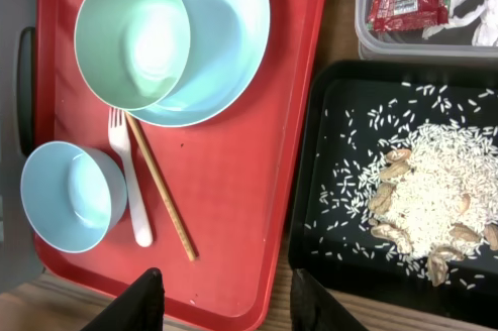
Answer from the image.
How far does the red tray at (225, 158) lie from the point of view of this shot in cm? A rough figure will do.
=> 33 cm
How far does the bowl at (73, 184) lie from the point of view of this shot in cm? A rough figure will do.
=> 39 cm
How wide is the bowl at (73, 184), so I know how far to open the claw in cm? A rough figure will do.
=> 12 cm
Length of the straight line joining the bowl at (73, 184) and the red tray at (225, 158) in cm? A rough figure will do.
=> 19 cm
